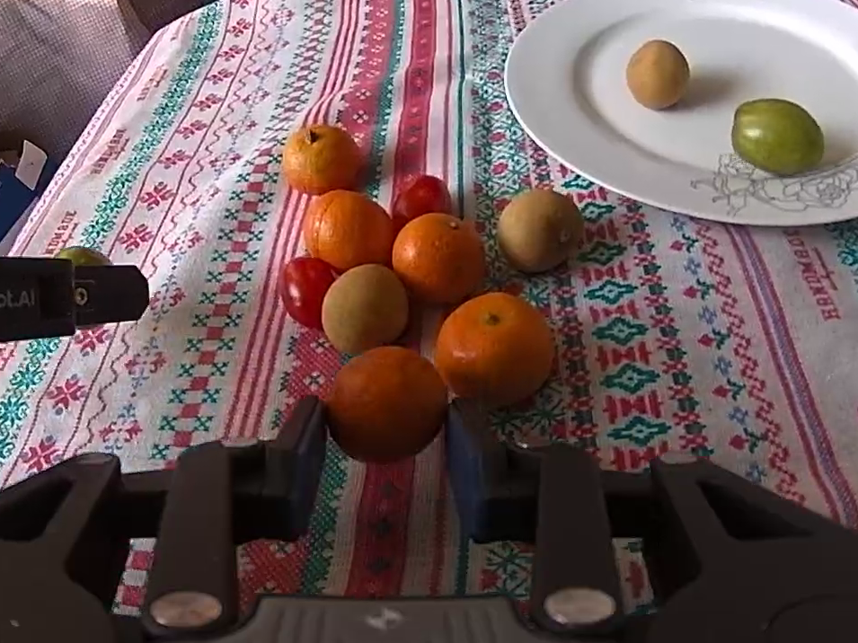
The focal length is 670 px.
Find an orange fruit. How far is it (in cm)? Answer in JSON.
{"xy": [388, 395], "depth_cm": 13.8}
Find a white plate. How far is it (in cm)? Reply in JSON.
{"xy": [747, 34], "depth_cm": 28.6}
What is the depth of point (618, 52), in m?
0.30
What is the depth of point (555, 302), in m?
0.21
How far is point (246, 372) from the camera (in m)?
0.22
